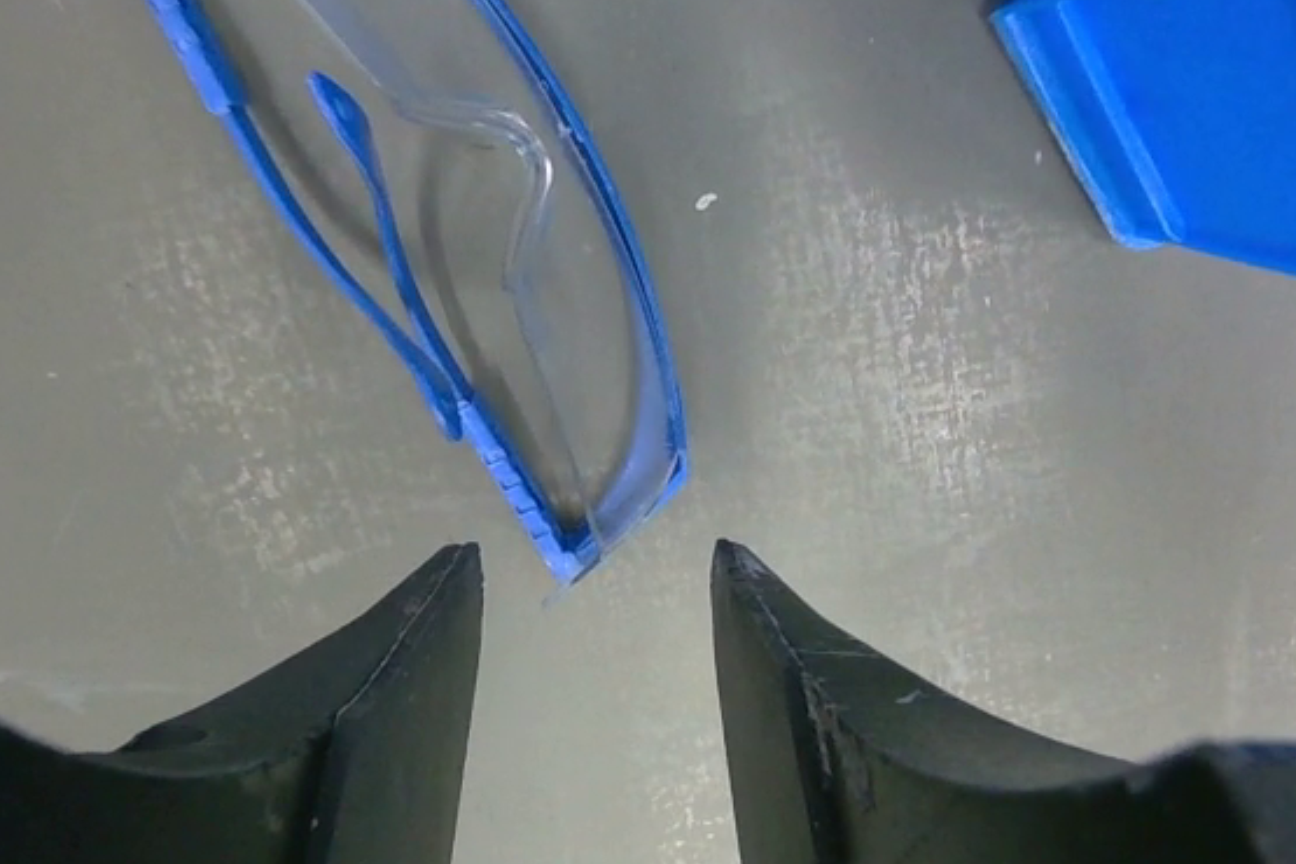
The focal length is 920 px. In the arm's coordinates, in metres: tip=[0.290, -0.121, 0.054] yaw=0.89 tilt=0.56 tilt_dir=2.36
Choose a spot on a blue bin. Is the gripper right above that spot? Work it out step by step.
Blue bin: at (1159, 26)
Spot straight below the gripper: (581, 481)
Gap right in the picture: about 0.078 m
Gap up in the picture: about 0.080 m
Picture right, in the arm's axes = (cos(yaw), sin(yaw)) = (cos(0.89), sin(0.89)) = (0.629, 0.777)
Picture up, in the arm's axes = (-sin(yaw), cos(yaw)) = (-0.777, 0.629)
Move = gap right * picture right + gap up * picture up = 0.078 * (0.629, 0.777) + 0.080 * (-0.777, 0.629) = (-0.013, 0.111) m
Target = tip + move = (0.290, -0.121) + (-0.013, 0.111) = (0.277, -0.010) m
Distance to move = sqrt((-0.013)^2 + 0.111^2) = 0.112 m
Lined up (within 0.02 m)? 0.112 >= 0.02, so no
